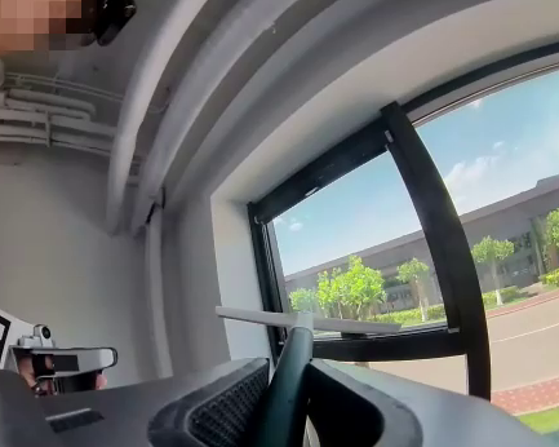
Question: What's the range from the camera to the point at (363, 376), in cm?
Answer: The depth is 6.3 centimeters.

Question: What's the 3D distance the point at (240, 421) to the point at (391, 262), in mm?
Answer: approx 832 millimeters

